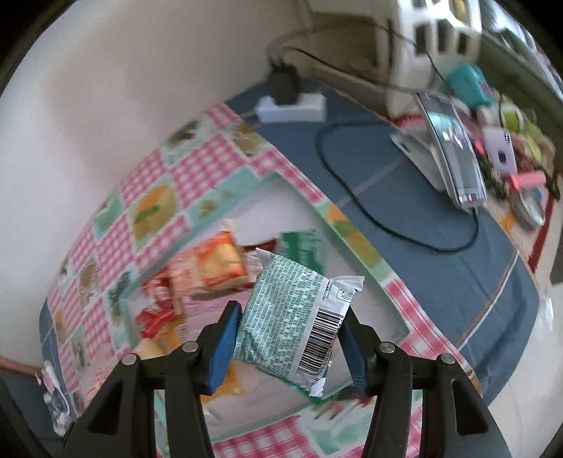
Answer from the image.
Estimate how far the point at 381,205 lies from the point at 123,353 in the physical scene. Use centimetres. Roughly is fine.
44

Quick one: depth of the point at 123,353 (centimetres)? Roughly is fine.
25

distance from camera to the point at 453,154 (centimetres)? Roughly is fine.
18

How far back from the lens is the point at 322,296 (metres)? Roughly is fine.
0.10

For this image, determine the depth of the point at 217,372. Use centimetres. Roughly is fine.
7

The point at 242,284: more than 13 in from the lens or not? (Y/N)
N

